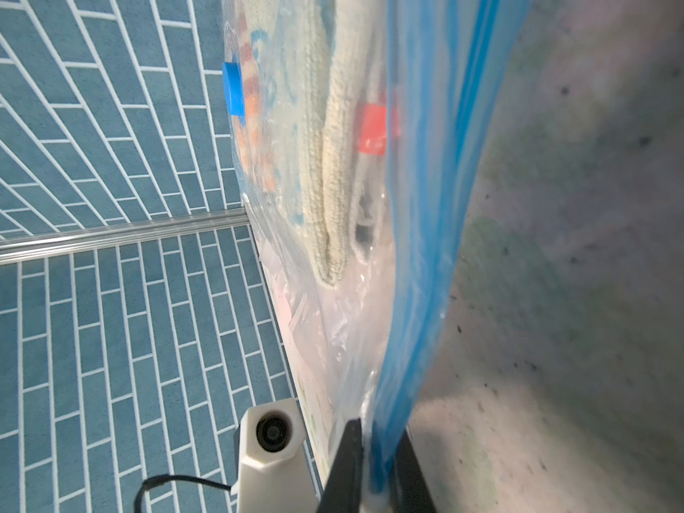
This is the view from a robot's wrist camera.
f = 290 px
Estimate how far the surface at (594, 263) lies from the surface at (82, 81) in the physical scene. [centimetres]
Approximately 60.5 cm.
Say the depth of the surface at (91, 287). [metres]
Approximately 0.680 m.
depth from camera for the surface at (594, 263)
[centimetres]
Approximately 5.9 cm.
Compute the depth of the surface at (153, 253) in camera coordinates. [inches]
Approximately 29.1 in.
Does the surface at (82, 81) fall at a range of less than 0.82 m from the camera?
Yes.
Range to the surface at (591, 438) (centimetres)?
Approximately 6.6 cm.
